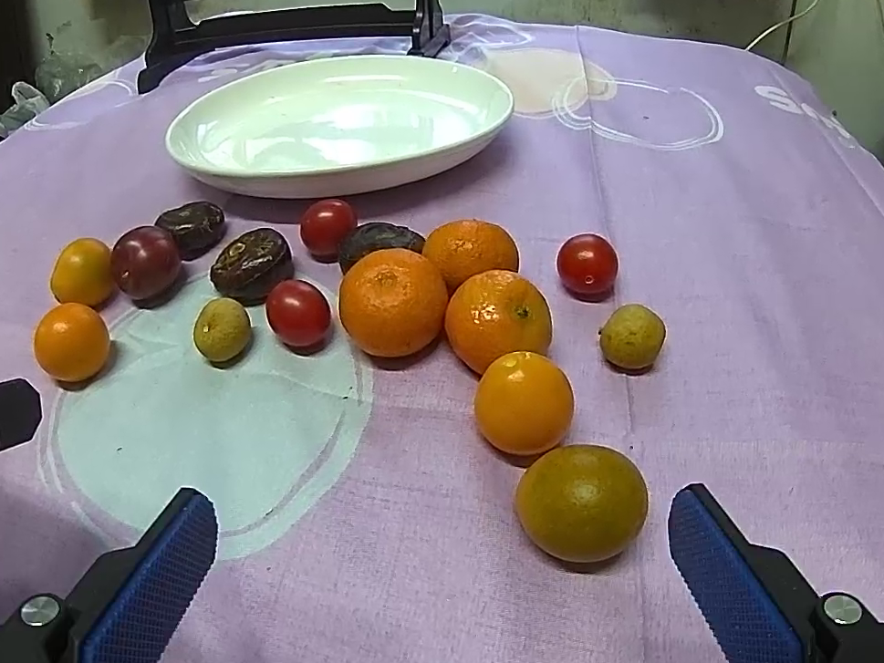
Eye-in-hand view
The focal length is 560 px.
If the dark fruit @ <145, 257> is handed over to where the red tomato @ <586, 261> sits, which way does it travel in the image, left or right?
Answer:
right
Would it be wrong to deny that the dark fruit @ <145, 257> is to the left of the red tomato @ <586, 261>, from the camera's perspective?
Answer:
yes
